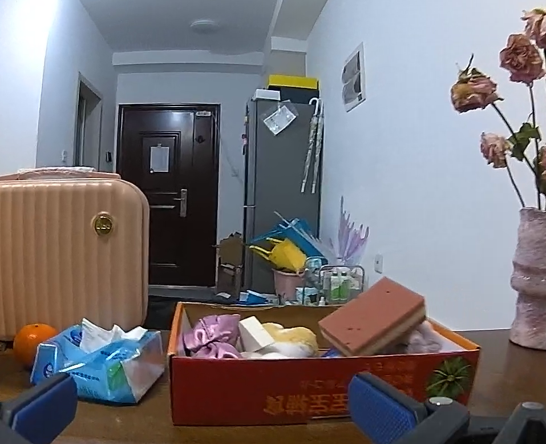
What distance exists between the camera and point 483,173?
1196 millimetres

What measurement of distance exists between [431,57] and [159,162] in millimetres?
3766

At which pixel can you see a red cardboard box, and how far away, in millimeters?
[323,388], 374 millimeters

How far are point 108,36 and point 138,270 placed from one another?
164.36 inches

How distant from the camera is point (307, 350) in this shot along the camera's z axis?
0.474m

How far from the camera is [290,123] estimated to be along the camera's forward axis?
10.457 ft

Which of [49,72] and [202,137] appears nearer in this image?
[49,72]

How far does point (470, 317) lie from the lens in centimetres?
121.6

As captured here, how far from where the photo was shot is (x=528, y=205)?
975 mm

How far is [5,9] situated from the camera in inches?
94.17

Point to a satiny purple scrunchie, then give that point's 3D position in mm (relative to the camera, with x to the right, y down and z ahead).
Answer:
(212, 335), at (-64, 122, 447)

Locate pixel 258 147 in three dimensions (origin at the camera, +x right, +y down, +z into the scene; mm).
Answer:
(-99, -557, 3167)

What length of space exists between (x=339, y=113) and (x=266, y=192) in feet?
2.675

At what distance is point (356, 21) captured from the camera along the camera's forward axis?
7.684ft

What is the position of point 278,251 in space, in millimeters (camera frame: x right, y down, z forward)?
(35, 196, 2859)

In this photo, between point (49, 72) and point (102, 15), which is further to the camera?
point (102, 15)

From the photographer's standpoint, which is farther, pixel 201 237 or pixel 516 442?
pixel 201 237

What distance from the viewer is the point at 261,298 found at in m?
2.991

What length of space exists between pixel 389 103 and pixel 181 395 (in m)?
1.857
